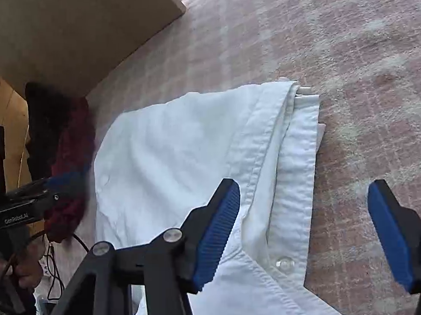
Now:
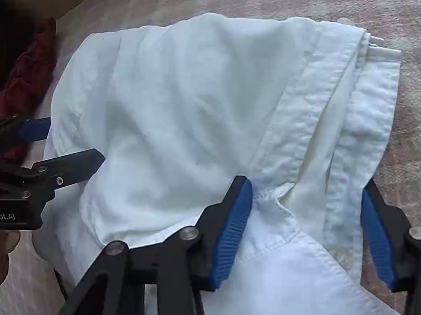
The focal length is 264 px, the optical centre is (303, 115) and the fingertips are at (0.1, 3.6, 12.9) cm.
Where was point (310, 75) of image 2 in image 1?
[252, 129]
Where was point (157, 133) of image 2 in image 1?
[161, 183]
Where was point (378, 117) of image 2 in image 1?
[303, 154]
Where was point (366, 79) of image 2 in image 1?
[293, 125]
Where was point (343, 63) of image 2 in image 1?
[274, 116]
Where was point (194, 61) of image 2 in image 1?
[180, 131]
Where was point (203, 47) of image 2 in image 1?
[185, 120]
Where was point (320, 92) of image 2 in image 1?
[260, 142]
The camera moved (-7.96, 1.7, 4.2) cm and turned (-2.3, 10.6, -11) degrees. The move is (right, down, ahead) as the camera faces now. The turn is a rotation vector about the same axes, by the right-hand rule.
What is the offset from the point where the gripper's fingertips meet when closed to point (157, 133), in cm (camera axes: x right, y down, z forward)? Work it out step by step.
In image 1: (161, 183)
Lens distortion: too large to triangulate
Depth by eye ≈ 12.9 cm
Right of the camera ≈ -8.1 cm
Down from the camera ≈ 1.0 cm
From the fingertips = (right, down, depth) − fingertips = (-8.1, 1.0, 12.9) − (0.1, 3.6, 12.9) = (-8.2, -2.6, 0.0) cm
Between the fingers? no
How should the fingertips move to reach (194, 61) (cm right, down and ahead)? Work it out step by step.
In image 1: (180, 131)
Lens distortion: too large to triangulate
Depth by eye ≈ 14.1 cm
Right of the camera ≈ -6.3 cm
Down from the camera ≈ -3.1 cm
From the fingertips = (right, down, depth) − fingertips = (-6.3, -3.1, 14.1) − (0.1, 3.6, 12.9) = (-6.4, -6.7, 1.2) cm
Between the fingers? no
